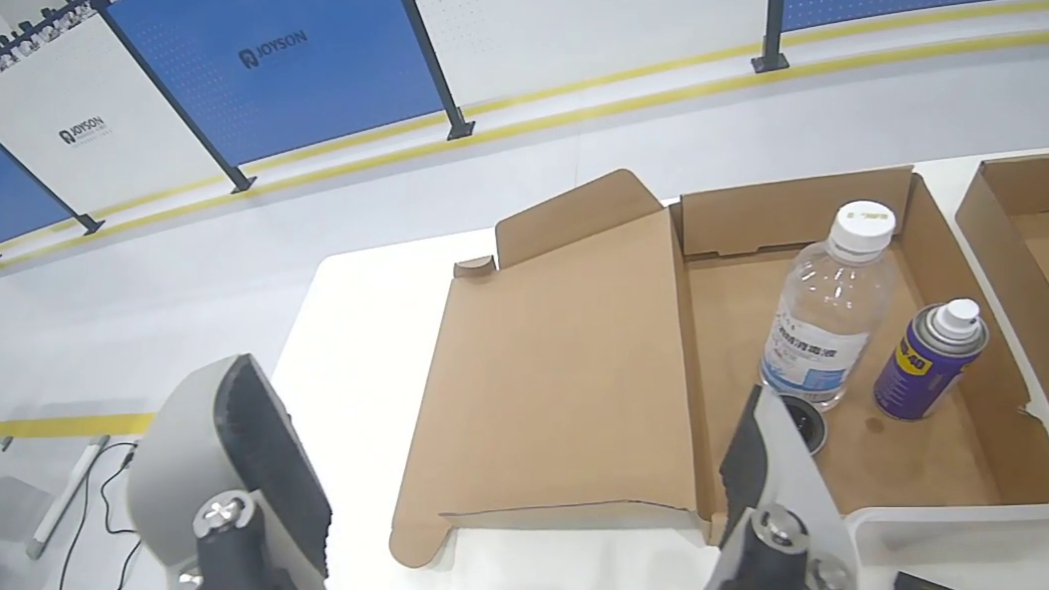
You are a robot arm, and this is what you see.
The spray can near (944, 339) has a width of 0.045 m.
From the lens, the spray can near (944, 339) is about 0.291 m away.
